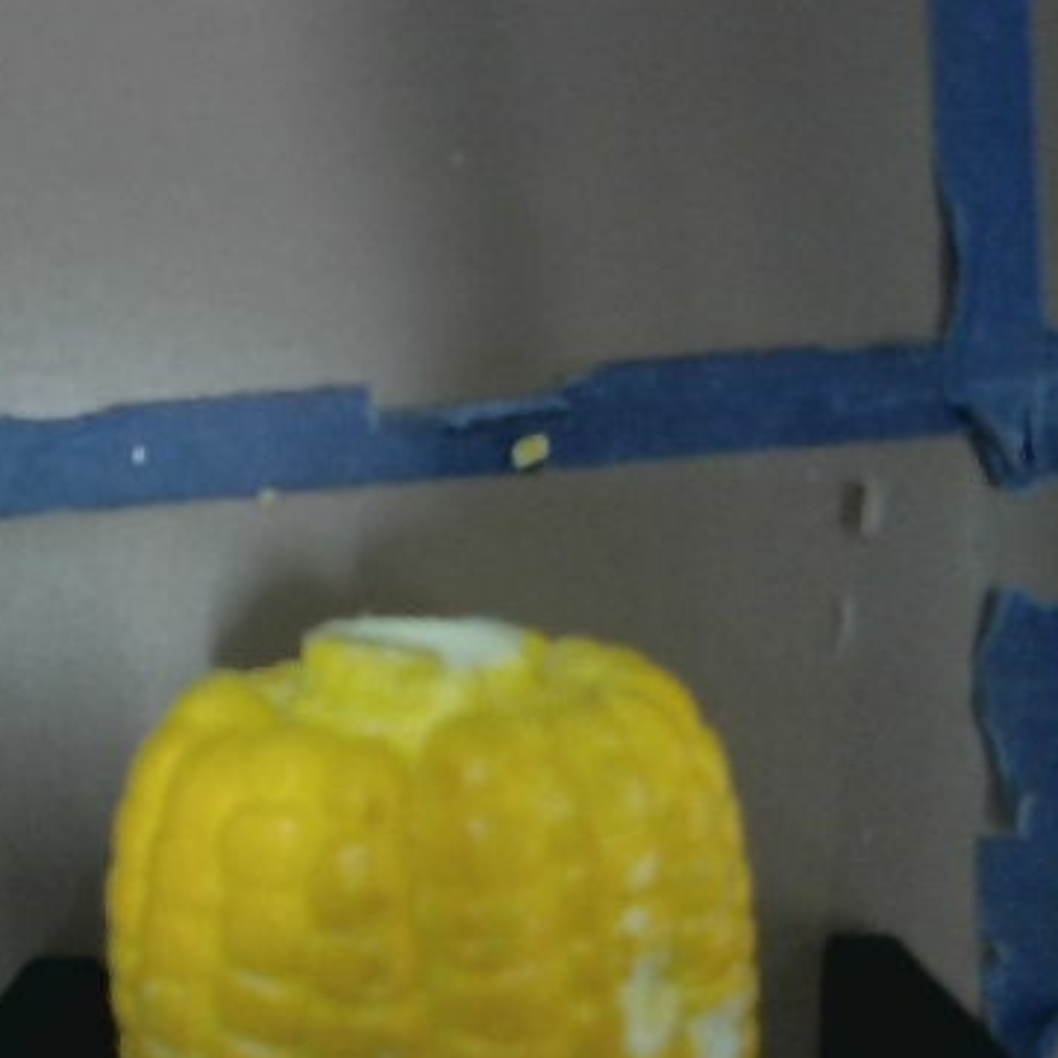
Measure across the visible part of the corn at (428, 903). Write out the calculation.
Real size ≈ 4.9 cm
Endpoints: (110, 903), (747, 903)
Apparent size = 747 - 110 = 637 px
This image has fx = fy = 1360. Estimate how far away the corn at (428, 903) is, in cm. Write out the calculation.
Depth = focal length * real size / apparent size = 1360 * 4.9 / 637 = 10.5 cm
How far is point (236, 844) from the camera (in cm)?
9.9
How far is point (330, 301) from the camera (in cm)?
13.3
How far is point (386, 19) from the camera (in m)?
0.130
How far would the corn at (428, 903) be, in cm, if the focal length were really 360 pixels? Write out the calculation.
Depth = focal length * real size / apparent size = 360 * 4.9 / 637 = 2.8 cm
